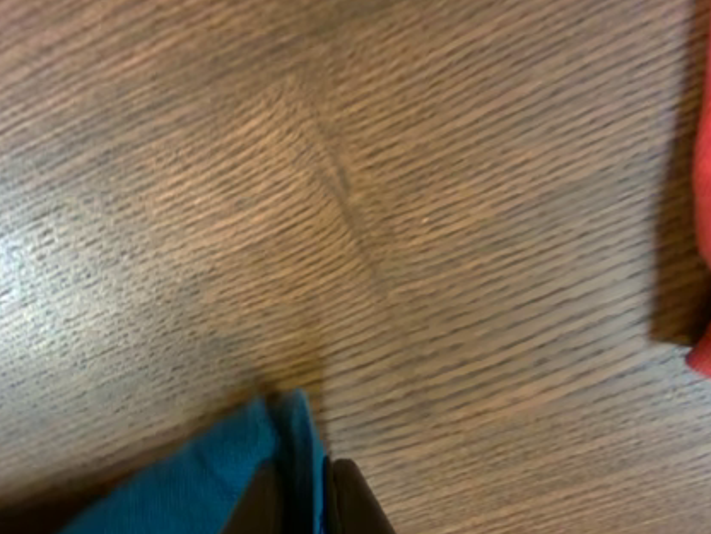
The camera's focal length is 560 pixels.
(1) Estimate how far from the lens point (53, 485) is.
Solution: I'd estimate 0.153 metres.
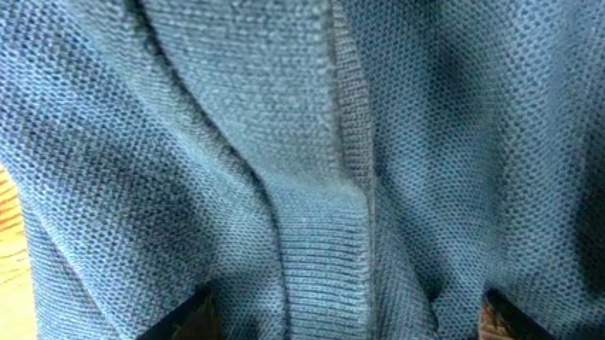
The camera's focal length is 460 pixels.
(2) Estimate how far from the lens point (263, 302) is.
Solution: I'd estimate 0.098 metres.
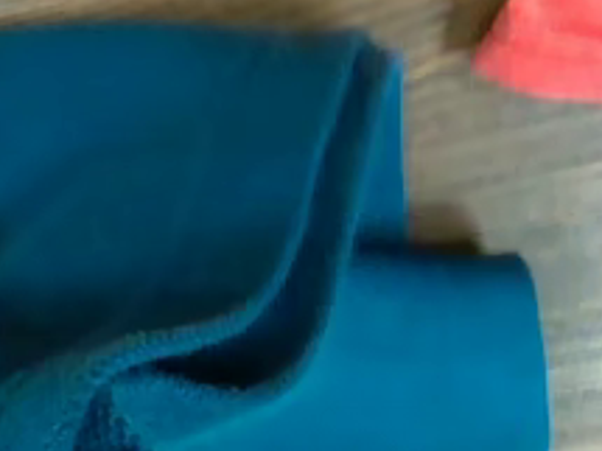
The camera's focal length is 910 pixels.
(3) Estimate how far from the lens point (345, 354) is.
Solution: I'd estimate 0.216 metres.
